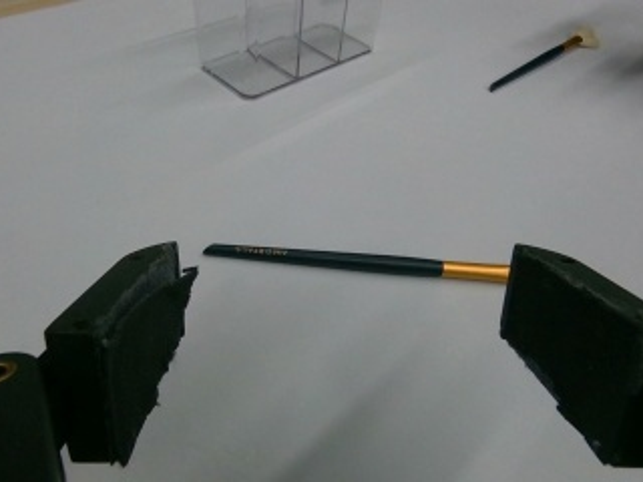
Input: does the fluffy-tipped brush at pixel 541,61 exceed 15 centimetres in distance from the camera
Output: Yep.
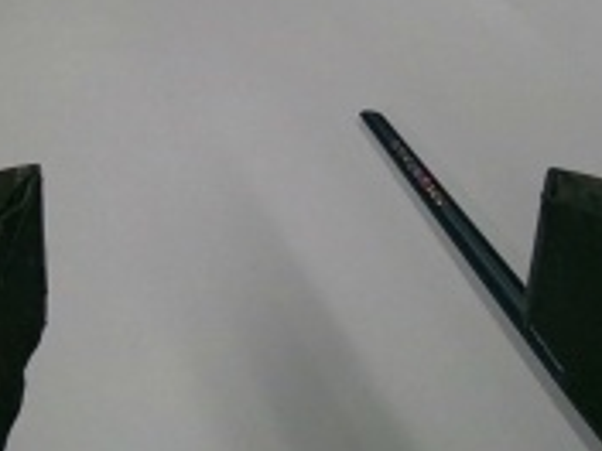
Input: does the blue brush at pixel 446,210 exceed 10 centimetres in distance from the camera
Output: Yep.
